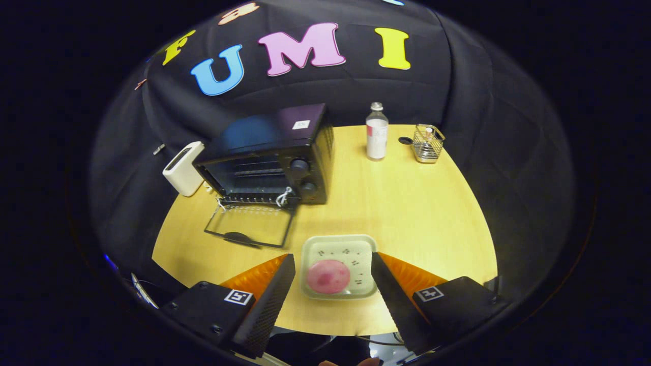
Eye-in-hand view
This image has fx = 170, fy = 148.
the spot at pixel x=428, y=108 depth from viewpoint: 26.3 in
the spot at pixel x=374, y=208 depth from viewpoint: 14.7 in
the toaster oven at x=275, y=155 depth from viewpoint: 11.2 in
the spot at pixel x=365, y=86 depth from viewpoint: 24.0 in
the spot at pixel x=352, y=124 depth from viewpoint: 31.2 in
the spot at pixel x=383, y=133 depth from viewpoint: 16.3 in
